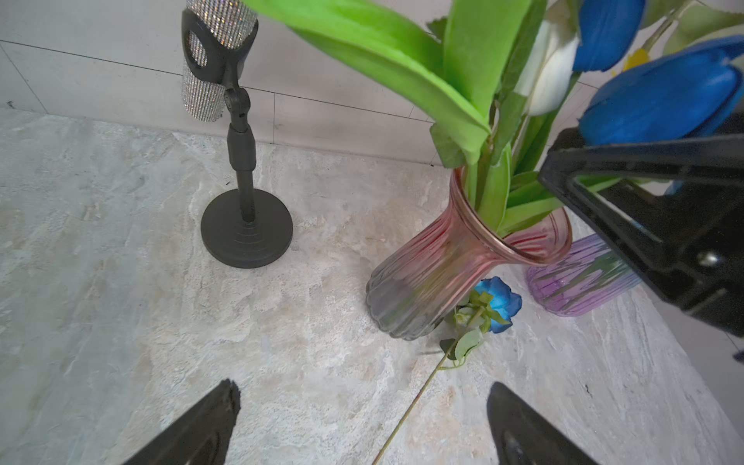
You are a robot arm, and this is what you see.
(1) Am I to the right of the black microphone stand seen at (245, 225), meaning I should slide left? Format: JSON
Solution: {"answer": true}
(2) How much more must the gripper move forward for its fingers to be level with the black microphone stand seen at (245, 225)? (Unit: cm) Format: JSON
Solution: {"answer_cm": 24.6}
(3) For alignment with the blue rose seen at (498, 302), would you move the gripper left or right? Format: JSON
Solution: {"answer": "right"}
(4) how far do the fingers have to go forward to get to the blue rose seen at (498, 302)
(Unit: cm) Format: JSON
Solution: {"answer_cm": 21.7}
